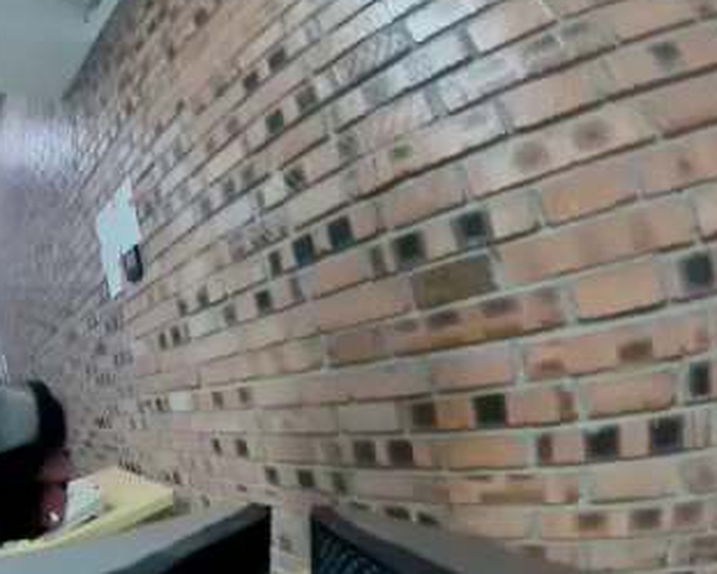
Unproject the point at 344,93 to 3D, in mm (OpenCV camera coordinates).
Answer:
(-14, -322, 554)

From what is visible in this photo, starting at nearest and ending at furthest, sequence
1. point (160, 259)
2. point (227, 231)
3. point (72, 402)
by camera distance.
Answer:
point (227, 231) < point (160, 259) < point (72, 402)

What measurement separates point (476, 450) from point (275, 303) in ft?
1.38

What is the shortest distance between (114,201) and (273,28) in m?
0.74

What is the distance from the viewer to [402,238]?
518 millimetres

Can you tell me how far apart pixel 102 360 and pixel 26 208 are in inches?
61.48

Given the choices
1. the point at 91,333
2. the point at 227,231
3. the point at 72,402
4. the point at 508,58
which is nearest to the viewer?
the point at 508,58

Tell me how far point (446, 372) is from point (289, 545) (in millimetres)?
552

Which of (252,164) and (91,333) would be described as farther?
(91,333)

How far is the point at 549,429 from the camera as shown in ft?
1.39

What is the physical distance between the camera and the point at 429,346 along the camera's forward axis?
50.1 centimetres

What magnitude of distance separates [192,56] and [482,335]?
90.2 cm

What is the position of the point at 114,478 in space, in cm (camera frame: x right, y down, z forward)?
(-86.9, 68.8, 93.8)

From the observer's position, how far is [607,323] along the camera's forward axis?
0.40 meters

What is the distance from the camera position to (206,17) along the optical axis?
712mm

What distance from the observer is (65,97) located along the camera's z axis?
123.8 centimetres

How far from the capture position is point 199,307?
0.75 meters

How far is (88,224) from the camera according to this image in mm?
1071

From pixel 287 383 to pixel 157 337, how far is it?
47.3cm

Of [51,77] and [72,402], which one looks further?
[72,402]

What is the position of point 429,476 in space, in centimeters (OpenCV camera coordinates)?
(12.0, 28.8, 49.7)

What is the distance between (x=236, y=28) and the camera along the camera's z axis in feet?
2.18

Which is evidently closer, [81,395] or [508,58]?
[508,58]
